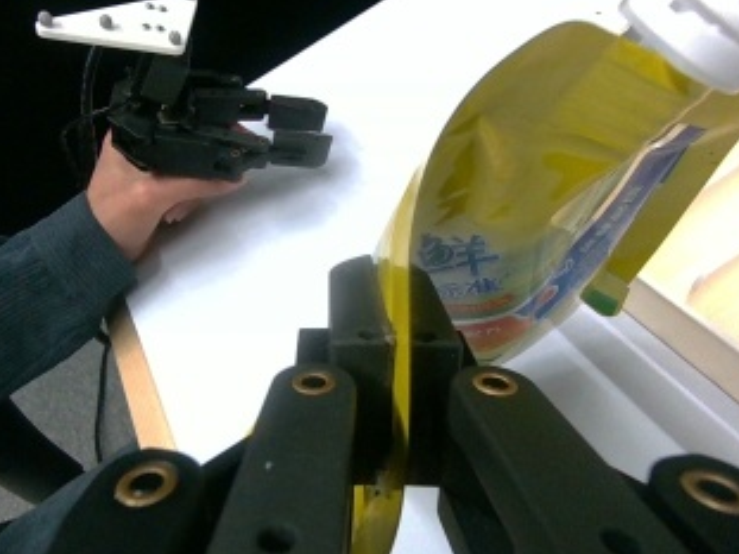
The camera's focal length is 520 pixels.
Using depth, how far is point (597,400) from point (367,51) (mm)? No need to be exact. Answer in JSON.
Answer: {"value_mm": 357}
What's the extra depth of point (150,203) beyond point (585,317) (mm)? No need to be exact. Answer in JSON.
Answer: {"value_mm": 50}
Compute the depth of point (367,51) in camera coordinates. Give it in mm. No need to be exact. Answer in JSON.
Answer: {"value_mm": 470}
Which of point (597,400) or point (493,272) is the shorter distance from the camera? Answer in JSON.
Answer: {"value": "point (493,272)"}
